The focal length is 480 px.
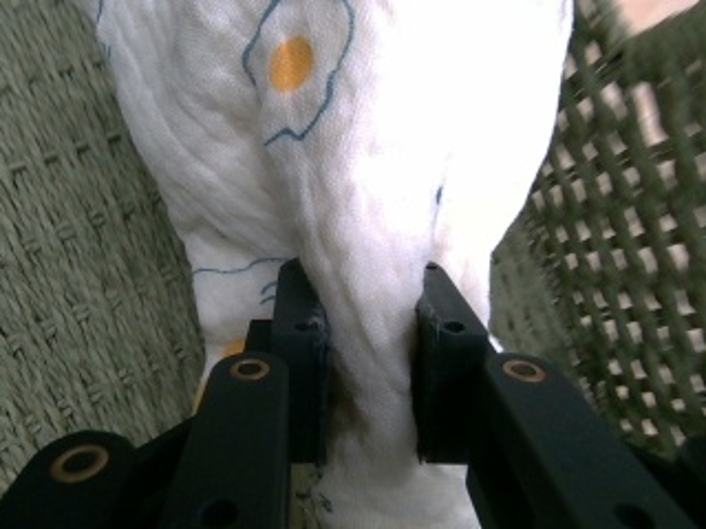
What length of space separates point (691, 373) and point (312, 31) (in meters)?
0.167

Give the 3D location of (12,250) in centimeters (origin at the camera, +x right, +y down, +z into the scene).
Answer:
(-10.5, -0.4, 13.9)

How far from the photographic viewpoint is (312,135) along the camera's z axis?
80 millimetres

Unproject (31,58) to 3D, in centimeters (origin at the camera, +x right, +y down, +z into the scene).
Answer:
(-10.3, -6.6, 14.5)

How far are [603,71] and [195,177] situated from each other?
0.412 feet

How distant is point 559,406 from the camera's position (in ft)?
0.218

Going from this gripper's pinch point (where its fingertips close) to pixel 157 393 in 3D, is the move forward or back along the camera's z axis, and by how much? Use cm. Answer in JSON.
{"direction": "forward", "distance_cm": 3.9}

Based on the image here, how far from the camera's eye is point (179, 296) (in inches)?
6.19

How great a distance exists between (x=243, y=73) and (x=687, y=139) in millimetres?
122

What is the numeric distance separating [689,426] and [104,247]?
210 millimetres

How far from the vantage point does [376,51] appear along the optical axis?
76 millimetres

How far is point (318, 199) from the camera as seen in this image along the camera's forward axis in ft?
0.267

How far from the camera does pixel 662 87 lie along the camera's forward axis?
135 mm

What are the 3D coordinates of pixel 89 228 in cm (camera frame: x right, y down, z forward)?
(-8.5, -1.2, 14.8)

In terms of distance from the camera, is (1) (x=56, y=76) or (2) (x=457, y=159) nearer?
(2) (x=457, y=159)

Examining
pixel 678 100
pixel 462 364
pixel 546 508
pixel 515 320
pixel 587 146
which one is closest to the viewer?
pixel 546 508

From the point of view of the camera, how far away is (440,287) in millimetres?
90

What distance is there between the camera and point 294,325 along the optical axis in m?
0.079

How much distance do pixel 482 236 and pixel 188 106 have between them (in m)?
0.068

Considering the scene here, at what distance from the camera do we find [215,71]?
3.29 inches

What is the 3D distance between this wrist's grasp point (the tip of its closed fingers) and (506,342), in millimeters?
108

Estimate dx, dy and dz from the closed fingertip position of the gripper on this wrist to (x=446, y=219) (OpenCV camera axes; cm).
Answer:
(1.9, -1.7, -1.3)

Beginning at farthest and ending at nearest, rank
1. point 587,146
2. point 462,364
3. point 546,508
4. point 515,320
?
1. point 515,320
2. point 587,146
3. point 462,364
4. point 546,508

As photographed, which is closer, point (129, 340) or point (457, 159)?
point (457, 159)

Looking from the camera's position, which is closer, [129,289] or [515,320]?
[129,289]

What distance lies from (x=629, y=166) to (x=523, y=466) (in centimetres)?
12.7

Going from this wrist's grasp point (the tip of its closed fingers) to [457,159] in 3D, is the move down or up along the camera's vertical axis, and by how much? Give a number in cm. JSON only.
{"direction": "up", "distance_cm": 2.9}
